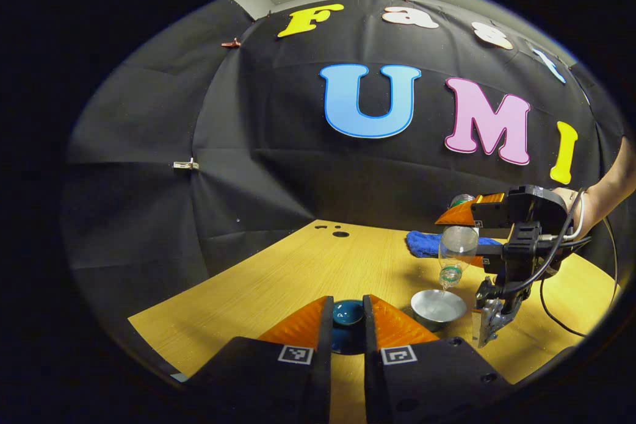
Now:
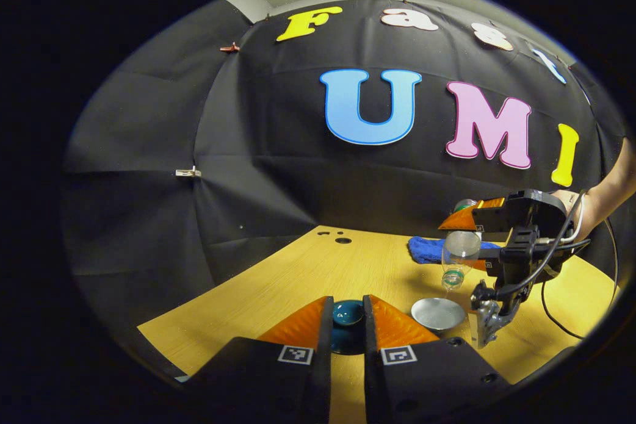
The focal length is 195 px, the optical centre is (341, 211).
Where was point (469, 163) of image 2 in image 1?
[468, 157]
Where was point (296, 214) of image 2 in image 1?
[294, 208]
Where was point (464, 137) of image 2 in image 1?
[463, 132]
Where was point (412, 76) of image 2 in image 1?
[411, 72]
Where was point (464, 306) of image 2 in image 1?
[466, 300]
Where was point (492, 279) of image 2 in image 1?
[492, 276]
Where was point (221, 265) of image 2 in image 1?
[217, 258]
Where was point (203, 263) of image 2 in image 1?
[199, 257]
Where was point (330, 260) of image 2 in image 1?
[327, 254]
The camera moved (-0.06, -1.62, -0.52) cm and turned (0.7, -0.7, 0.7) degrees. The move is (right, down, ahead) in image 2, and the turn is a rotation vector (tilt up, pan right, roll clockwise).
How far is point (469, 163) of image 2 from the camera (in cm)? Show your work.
In image 1: (468, 157)
Lens distortion: too large to triangulate
Depth by eye ≈ 51.5 cm
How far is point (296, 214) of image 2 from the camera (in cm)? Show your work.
In image 1: (294, 208)
Lens distortion: small
Corrected for the turn = (294, 208) rotated by (-0.7, 0.7, -0.7) degrees = (296, 211)
Disparity in y = 211 - 214 = -3 px, too small to triangulate
Depth by eye ≈ 75.9 cm
